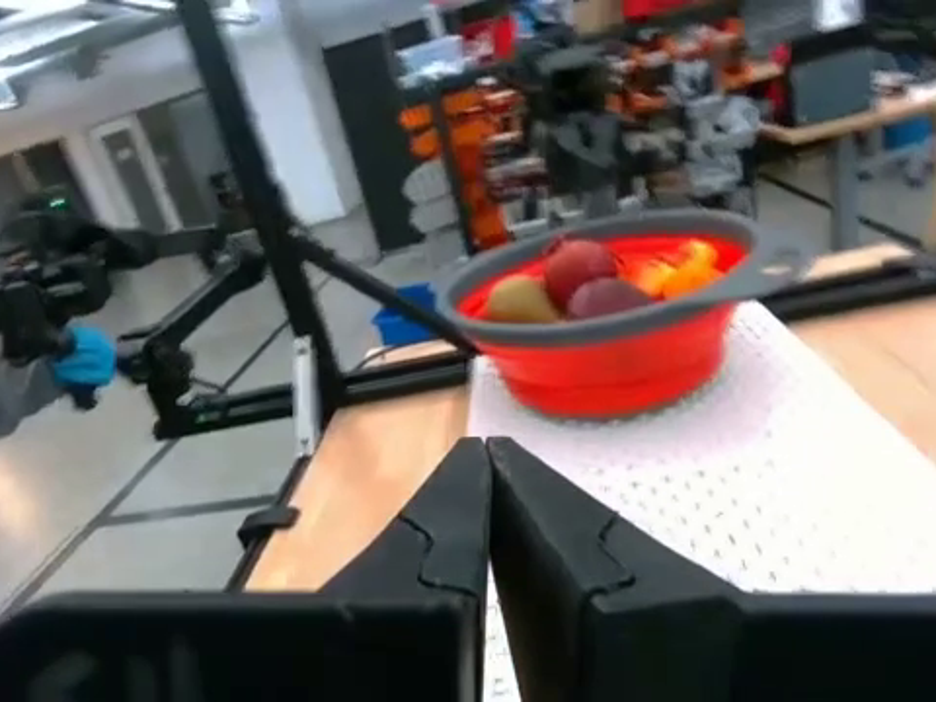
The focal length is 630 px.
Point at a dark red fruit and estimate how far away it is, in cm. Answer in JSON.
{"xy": [605, 295], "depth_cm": 33.0}
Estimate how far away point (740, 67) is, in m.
2.30
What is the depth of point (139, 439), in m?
3.37
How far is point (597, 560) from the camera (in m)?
0.06
